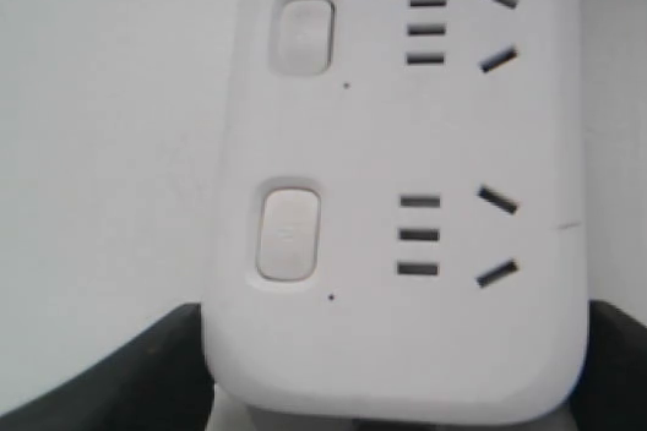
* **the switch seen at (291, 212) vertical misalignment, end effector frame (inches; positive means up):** +1.3
